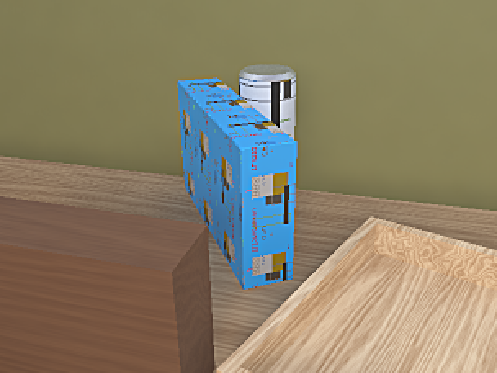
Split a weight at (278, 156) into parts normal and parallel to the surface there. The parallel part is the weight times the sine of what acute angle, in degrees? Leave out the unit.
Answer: 90
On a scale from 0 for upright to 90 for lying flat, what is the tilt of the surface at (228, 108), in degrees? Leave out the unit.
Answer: 90
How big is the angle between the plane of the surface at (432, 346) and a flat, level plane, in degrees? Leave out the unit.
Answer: 0
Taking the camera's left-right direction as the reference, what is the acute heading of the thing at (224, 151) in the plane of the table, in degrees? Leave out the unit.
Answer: 71
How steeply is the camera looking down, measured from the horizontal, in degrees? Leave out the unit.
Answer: 25
